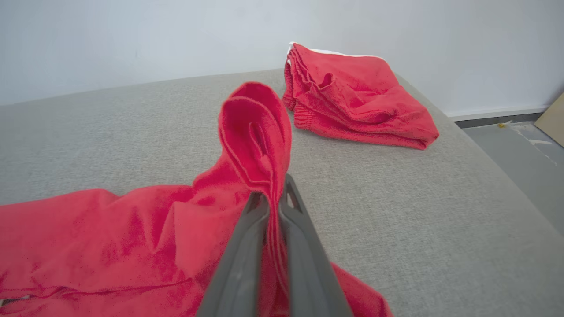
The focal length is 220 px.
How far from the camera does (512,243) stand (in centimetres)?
16.0

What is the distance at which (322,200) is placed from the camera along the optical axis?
0.184 metres

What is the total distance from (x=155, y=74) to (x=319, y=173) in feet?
1.579

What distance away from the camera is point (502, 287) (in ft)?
0.458

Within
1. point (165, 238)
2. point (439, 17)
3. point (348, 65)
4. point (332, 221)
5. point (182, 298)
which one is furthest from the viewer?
point (439, 17)

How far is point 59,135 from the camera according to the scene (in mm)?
247

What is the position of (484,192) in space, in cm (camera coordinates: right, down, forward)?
(18.5, 1.7, 19.2)

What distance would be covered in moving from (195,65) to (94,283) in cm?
47.3

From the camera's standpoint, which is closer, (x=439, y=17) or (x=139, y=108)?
(x=139, y=108)

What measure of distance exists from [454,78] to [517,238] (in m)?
0.609

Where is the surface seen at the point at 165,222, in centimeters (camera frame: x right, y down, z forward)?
(-8.7, 3.5, 16.0)

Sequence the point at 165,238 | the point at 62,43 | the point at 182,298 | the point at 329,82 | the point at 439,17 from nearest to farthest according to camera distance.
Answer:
the point at 182,298 → the point at 165,238 → the point at 329,82 → the point at 62,43 → the point at 439,17

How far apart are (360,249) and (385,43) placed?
529 millimetres

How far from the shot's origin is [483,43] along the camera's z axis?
0.525 m

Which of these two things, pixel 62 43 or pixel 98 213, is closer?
pixel 98 213

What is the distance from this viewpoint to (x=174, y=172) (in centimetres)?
20.2

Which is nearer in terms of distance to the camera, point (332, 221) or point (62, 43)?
point (332, 221)

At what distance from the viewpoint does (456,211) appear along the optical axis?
18.0 centimetres

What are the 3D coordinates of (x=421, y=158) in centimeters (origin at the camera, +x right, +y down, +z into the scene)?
(14.1, -1.6, 21.8)

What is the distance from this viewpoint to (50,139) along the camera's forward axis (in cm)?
24.2

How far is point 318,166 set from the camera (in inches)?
8.16

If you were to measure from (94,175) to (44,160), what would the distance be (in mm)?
75

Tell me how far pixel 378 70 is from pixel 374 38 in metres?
0.282
